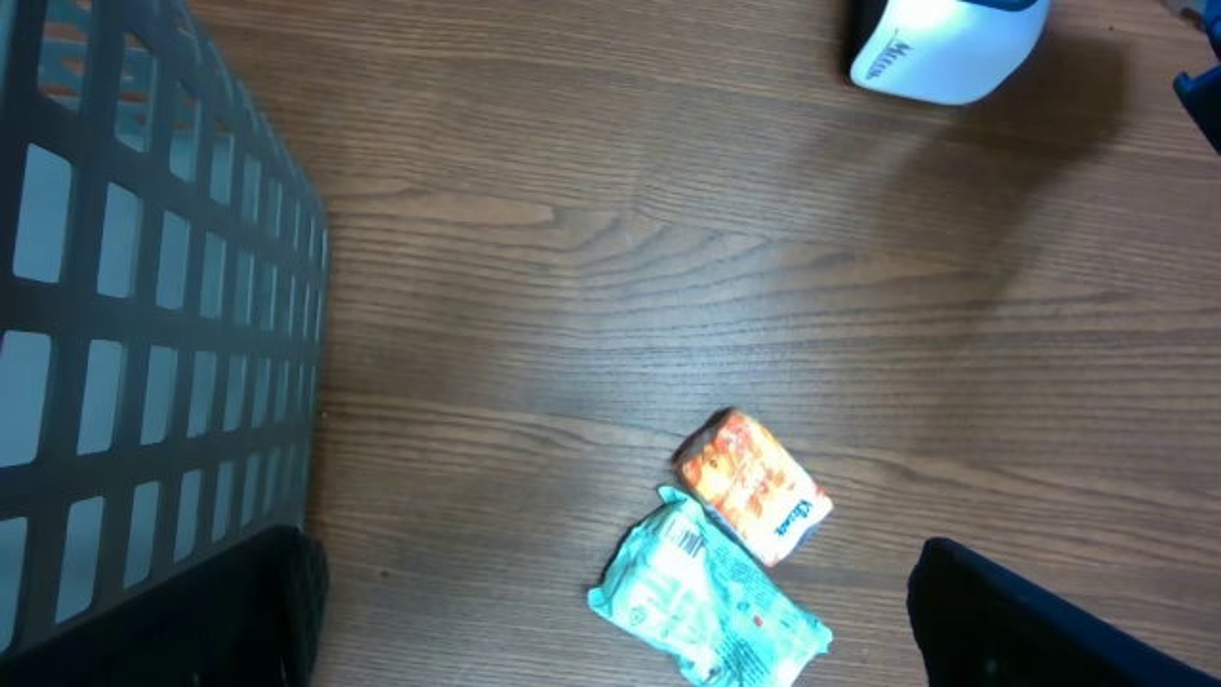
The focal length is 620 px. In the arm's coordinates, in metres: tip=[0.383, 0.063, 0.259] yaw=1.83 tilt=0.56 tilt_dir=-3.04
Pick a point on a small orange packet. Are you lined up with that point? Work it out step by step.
Small orange packet: pixel (739, 470)
Where the gripper would land: (564, 447)
Gap right in the picture ≈ 0.093 m
Gap up in the picture ≈ -0.010 m
Picture right, in the arm's axes = (cos(yaw), sin(yaw)) = (cos(1.83), sin(1.83)) = (-0.256, 0.967)
Picture up, in the arm's axes = (-sin(yaw), cos(yaw)) = (-0.967, -0.256)
Move = gap right · picture right + gap up · picture up = 0.093 · (-0.256, 0.967) + (-0.010) · (-0.967, -0.256) = (-0.014, 0.092) m
Target = tip + move = (0.383, 0.063) + (-0.014, 0.092) = (0.369, 0.155) m
Distance to move = √((-0.014)² + 0.092²) = 0.093 m
Lined up (within 0.02 m)? 0.093 ≥ 0.02, so no
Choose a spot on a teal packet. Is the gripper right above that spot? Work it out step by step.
Teal packet: pixel (689, 594)
Where the gripper would land: (564, 447)
Gap right in the picture ≈ 0.067 m
Gap up in the picture ≈ -0.078 m
Picture right, in the arm's axes = (cos(yaw), sin(yaw)) = (cos(1.83), sin(1.83)) = (-0.256, 0.967)
Picture up, in the arm's axes = (-sin(yaw), cos(yaw)) = (-0.967, -0.256)
Move = gap right · picture right + gap up · picture up = 0.067 · (-0.256, 0.967) + (-0.078) · (-0.967, -0.256) = (0.058, 0.085) m
Target = tip + move = (0.383, 0.063) + (0.058, 0.085) = (0.441, 0.148) m
Distance to move = √(0.058² + 0.085²) = 0.103 m
Lined up (within 0.02 m)? 0.103 ≥ 0.02, so no
